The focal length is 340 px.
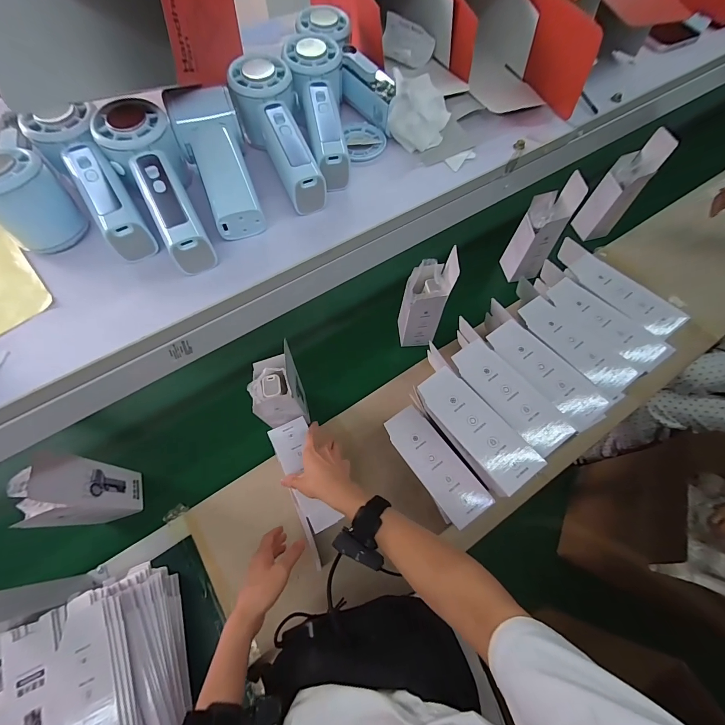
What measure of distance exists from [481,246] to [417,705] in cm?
82.7

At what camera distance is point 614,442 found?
1.19 m

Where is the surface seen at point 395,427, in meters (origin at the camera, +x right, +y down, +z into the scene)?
(0.055, 0.107, 0.561)

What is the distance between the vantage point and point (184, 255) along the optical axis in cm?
26.2

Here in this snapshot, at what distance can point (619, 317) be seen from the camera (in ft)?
1.84

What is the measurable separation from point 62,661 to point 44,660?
0.03 m

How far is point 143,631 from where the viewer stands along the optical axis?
1.601 ft

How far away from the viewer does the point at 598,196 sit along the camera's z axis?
84.3 centimetres

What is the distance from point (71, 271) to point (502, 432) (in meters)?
0.52

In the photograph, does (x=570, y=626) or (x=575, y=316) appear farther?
(x=570, y=626)

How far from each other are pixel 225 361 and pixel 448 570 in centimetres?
77.2

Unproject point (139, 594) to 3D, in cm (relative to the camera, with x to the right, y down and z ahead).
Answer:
(-33.7, 35.2, 51.3)

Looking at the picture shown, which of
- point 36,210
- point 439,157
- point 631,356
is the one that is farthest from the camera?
point 631,356

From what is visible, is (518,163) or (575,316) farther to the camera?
(575,316)

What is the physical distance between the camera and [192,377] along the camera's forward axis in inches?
35.75

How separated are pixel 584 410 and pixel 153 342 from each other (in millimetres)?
536

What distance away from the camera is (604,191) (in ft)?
2.70

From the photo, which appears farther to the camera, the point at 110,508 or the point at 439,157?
the point at 110,508

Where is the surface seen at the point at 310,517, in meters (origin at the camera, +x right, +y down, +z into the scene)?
(-0.088, 0.259, 0.566)

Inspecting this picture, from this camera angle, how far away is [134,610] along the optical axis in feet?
1.62

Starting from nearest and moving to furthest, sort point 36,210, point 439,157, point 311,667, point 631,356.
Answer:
point 36,210, point 439,157, point 311,667, point 631,356

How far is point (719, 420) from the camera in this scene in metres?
0.94

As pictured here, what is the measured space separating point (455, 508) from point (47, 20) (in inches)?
25.04
